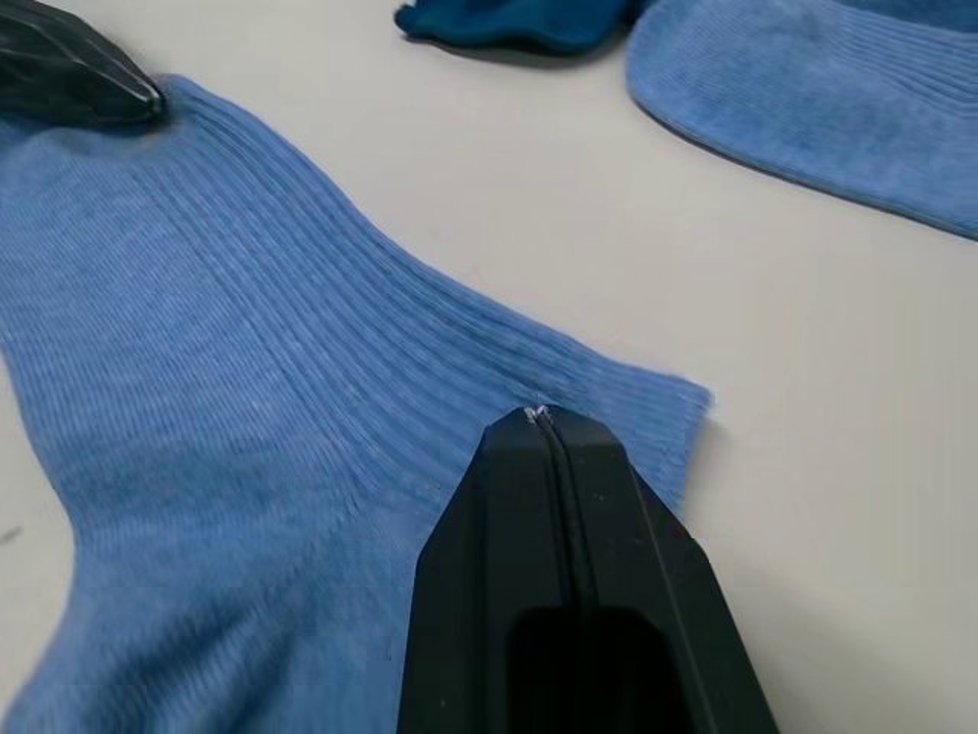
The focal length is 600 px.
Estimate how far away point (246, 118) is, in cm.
15.0
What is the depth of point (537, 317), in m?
0.121
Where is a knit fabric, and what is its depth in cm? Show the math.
Pixel: (260, 393)
Opposite edges: (20, 405), (706, 405)
Apparent size = 706 - 20 = 686 px
True size ≈ 12.4 cm
Depth = focal length × true size / apparent size = 600 × 12.4 / 686 = 10.8 cm
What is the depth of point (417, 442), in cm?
10.0
